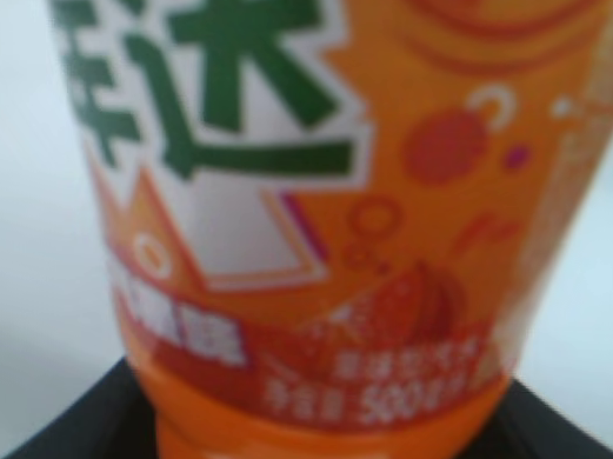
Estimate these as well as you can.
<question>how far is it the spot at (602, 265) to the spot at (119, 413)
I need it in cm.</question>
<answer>19.6 centimetres</answer>
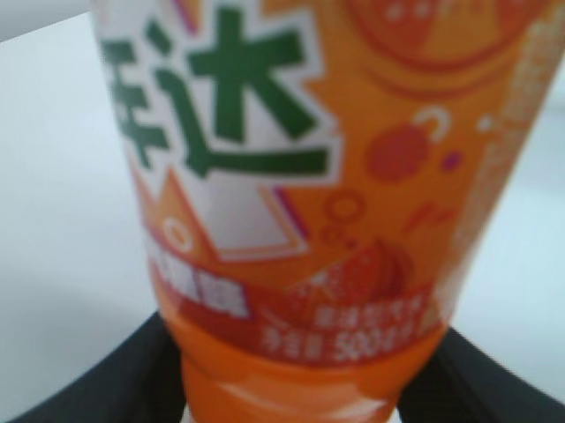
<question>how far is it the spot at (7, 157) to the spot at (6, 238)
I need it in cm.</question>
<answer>7.4 centimetres</answer>
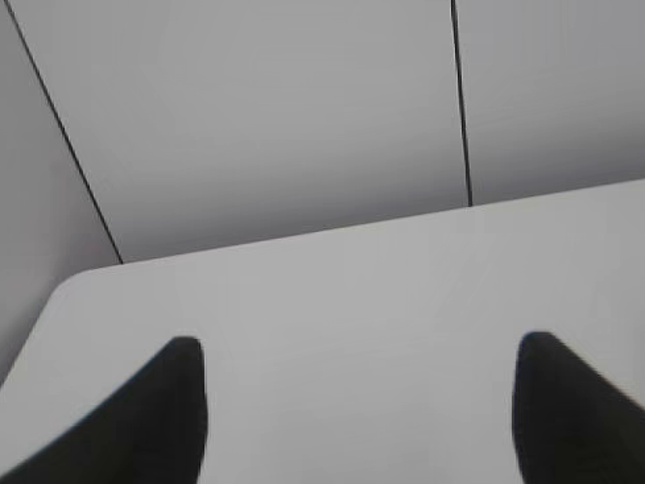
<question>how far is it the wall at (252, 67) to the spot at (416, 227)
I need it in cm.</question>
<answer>20.6 centimetres</answer>
